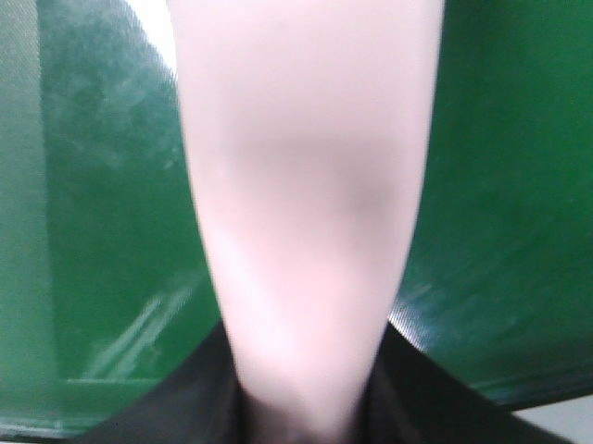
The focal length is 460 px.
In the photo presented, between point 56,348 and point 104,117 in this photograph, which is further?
point 56,348

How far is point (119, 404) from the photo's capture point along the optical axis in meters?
0.227

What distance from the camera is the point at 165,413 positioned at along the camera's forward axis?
2.67 inches

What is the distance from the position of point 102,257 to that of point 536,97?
194 millimetres

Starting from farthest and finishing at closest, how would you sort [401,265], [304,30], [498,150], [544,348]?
[544,348], [498,150], [401,265], [304,30]

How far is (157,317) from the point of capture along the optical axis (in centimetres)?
21.4

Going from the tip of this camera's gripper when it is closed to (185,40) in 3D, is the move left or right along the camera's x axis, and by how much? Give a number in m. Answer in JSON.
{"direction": "left", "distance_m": 0.018}

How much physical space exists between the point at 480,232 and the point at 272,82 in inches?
6.00

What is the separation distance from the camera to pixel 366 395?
3.01 inches

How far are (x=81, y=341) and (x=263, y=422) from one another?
0.184m

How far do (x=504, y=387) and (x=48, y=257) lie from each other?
0.215 m

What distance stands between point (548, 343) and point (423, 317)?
0.184ft

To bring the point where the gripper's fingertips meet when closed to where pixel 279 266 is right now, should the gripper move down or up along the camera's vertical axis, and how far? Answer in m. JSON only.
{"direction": "up", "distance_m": 0.020}

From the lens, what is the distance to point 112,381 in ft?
0.735

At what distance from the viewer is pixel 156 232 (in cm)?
20.3

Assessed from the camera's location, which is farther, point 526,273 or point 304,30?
point 526,273

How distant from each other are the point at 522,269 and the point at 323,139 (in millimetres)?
161

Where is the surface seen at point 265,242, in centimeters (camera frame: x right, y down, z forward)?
(-0.5, 0.6, 7.6)

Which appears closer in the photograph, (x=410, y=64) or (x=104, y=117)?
(x=410, y=64)

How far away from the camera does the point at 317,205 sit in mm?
75

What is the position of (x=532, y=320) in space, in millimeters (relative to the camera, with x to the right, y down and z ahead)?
(104, 50, 205)

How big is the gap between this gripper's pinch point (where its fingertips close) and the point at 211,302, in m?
0.097

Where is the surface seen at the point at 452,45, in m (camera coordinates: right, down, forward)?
(0.059, -0.062, 0.176)

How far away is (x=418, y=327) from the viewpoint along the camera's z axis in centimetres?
20.9

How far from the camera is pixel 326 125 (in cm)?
7.2

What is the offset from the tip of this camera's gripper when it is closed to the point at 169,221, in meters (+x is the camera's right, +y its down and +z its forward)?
(-0.056, -0.024, 0.081)

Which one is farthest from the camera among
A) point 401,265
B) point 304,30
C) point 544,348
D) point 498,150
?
point 544,348
